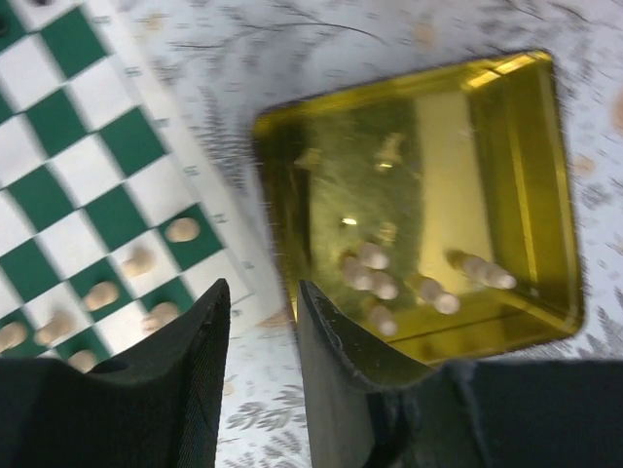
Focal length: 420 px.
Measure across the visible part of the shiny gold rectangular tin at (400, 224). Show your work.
True size ≈ 17.1 cm
Opposite edges: (277, 250), (567, 190)
Apparent size = √((567 - 277)² + (250 - 190)²) = 296 px
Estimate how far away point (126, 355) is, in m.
0.082
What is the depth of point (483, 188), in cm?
28.2
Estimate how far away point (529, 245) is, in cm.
28.8
